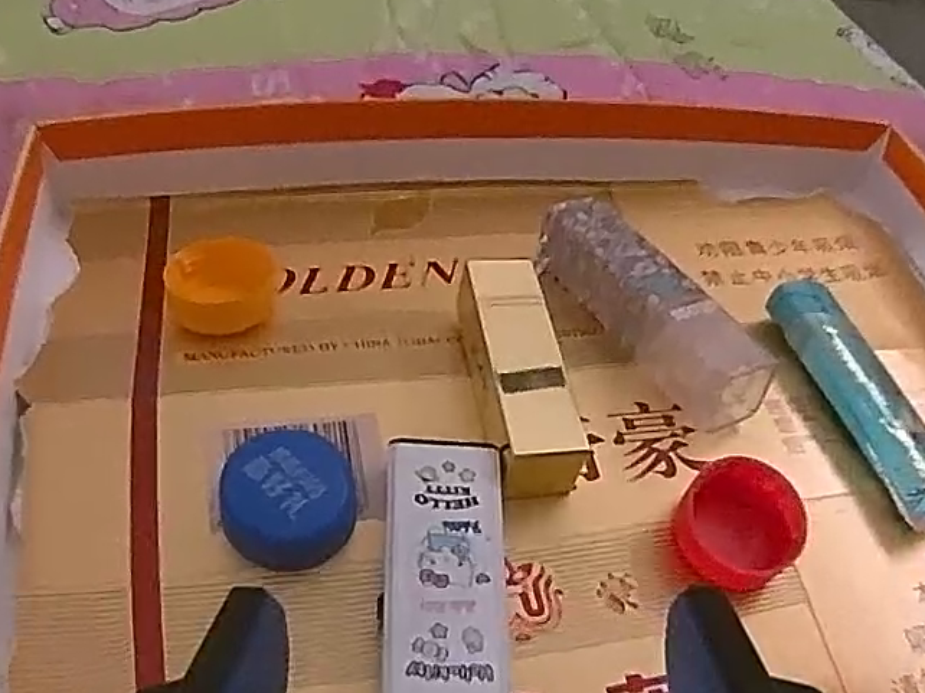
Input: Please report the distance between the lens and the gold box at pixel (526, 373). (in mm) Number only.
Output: 204
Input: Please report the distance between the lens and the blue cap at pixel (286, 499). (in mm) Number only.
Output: 179
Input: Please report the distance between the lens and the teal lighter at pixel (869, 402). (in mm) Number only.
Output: 227
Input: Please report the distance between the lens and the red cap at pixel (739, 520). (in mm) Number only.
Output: 201
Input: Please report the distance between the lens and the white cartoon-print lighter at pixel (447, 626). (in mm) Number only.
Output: 168
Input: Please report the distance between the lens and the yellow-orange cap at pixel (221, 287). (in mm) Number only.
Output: 224
